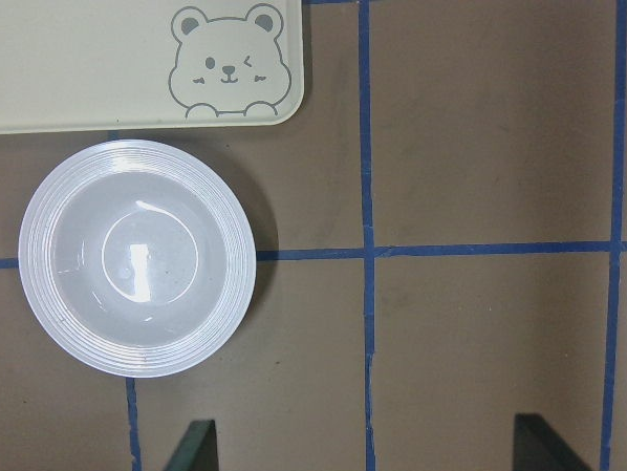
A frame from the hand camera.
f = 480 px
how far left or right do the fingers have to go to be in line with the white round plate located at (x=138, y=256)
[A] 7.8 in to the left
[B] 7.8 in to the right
A
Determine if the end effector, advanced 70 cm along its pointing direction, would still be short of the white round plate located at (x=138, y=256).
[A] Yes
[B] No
B
